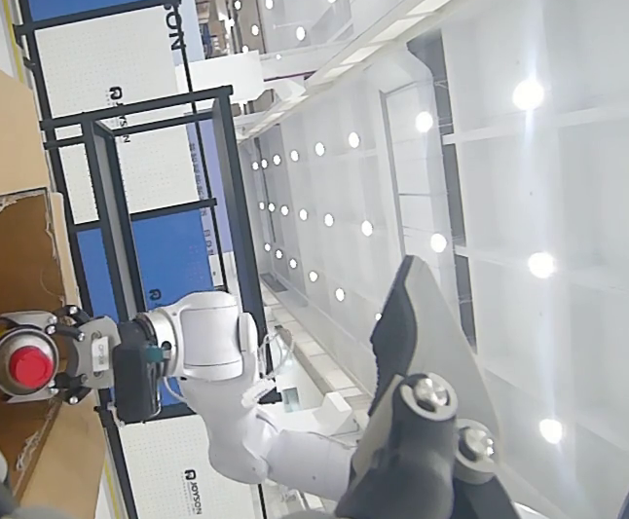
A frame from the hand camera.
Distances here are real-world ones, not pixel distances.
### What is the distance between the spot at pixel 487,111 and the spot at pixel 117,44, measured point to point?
about 3.71 m

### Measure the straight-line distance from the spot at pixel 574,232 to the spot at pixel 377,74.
about 2.76 m

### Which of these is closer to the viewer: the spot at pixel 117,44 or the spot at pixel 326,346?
the spot at pixel 117,44

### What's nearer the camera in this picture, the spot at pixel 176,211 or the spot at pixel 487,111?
the spot at pixel 176,211

